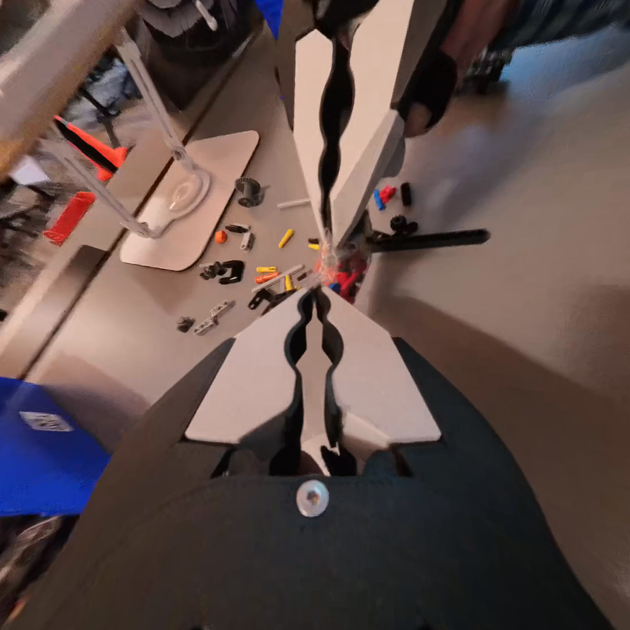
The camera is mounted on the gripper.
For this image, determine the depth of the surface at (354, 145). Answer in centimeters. 12.2 cm from the camera.
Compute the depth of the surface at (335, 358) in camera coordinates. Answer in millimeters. That's 103 mm.
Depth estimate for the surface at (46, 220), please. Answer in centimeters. The depth is 283.0 cm.
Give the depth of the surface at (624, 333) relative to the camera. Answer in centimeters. I'd estimate 14.5 cm.
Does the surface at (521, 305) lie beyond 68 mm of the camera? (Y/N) Y.
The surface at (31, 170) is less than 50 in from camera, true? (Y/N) N.
